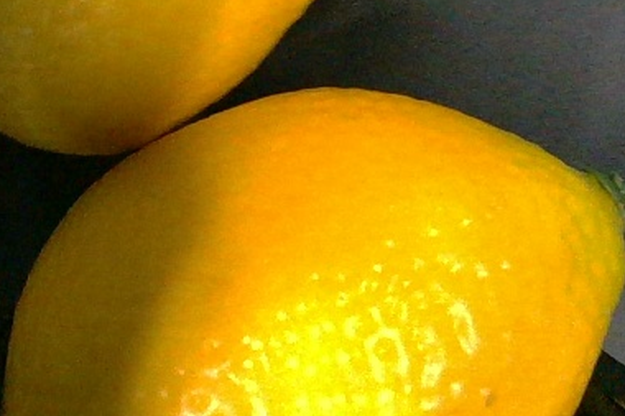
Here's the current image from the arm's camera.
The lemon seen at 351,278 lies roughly 40 mm from the fingertips.
